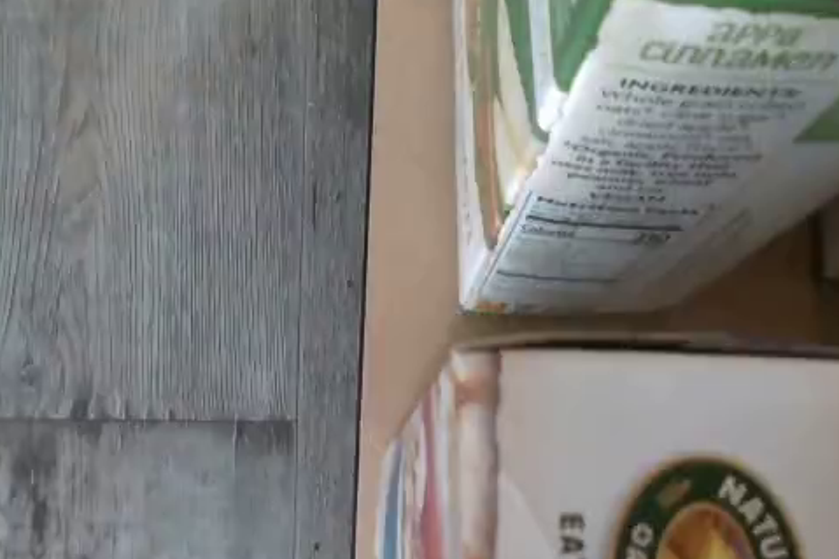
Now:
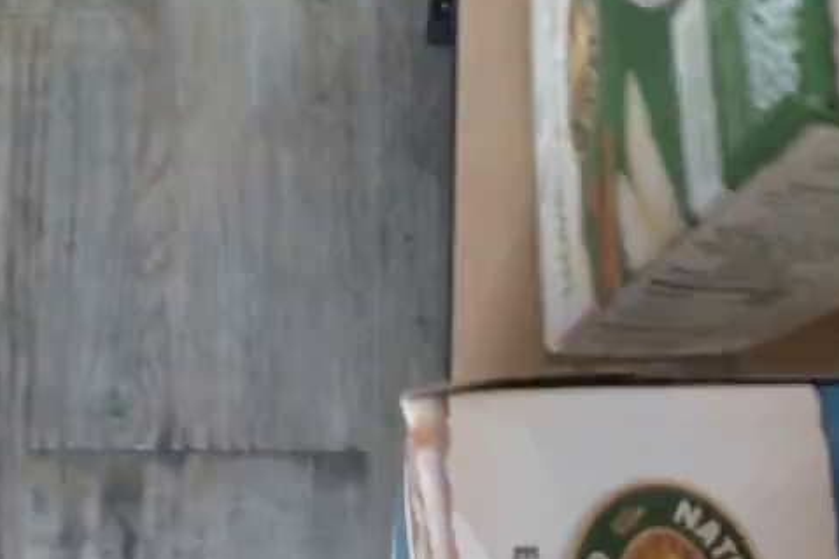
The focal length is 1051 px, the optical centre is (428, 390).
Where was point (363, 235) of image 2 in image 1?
[293, 196]
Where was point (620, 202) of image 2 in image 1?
[496, 130]
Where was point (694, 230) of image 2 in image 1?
[546, 147]
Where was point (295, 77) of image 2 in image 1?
[224, 31]
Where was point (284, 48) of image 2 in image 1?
[214, 0]
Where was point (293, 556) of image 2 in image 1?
[213, 530]
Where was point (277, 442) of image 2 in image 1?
[199, 411]
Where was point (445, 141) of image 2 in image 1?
hidden
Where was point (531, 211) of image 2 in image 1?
[450, 162]
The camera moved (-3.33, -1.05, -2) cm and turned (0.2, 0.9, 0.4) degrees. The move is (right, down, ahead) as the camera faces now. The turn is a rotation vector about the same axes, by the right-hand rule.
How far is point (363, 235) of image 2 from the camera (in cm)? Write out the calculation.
In image 1: (293, 196)
Lens distortion: small
With the camera's turn undone = (293, 196) rotated by (-0.2, -0.9, -0.4) degrees = (275, 200)
Parallax in x = 275 - 363 = -88 px
Pixels from centre = 275 - 428 = -153 px
Depth = (focal length * move right - pixels from centre * move ahead) / parallax = (1051 * (-3.33) - (-153) * (-2)) / (-88) = (-3499.83 - 306) / (-88) = -3805.83 / (-88) = 43.2 cm
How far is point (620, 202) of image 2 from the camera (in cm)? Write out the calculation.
In image 1: (496, 130)
Lens distortion: small
With the camera's turn undone = (496, 130) rotated by (-0.2, -0.9, -0.4) degrees = (478, 134)
Parallax in x = 478 - 620 = -142 px
Pixels from centre = 478 - 428 = 50 px
Depth = (focal length * move right - pixels from centre * move ahead) / parallax = (1051 * (-3.33) - 50 * (-2)) / (-142) = (-3499.83 - (-100)) / (-142) = -3399.83 / (-142) = 23.9 cm
